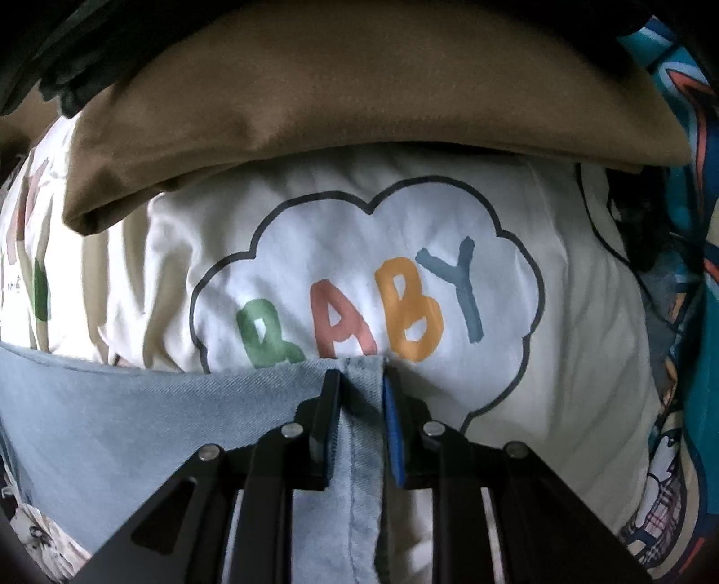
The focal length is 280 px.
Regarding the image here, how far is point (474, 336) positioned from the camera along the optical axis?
0.128 meters

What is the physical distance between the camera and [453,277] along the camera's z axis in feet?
0.424

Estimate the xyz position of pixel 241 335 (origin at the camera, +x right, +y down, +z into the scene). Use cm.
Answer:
(-6.2, 1.7, 13.3)

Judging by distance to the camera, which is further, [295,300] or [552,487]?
[295,300]

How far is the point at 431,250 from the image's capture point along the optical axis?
5.12 inches

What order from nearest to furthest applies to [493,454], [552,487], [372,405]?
[552,487] → [493,454] → [372,405]

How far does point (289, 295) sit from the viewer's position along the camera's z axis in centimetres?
13.1

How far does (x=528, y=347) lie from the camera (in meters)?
0.128

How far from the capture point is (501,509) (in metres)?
0.052

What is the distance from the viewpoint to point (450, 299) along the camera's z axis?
0.424 ft

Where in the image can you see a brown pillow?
(337, 90)

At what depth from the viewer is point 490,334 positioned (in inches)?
5.06

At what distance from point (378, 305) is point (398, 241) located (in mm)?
33

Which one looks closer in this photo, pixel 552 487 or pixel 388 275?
pixel 552 487

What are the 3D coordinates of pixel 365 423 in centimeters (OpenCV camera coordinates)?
(0.2, 5.5, 11.8)

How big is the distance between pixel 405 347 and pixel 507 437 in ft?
0.277

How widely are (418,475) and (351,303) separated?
83 mm

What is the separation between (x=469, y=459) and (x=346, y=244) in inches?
4.17
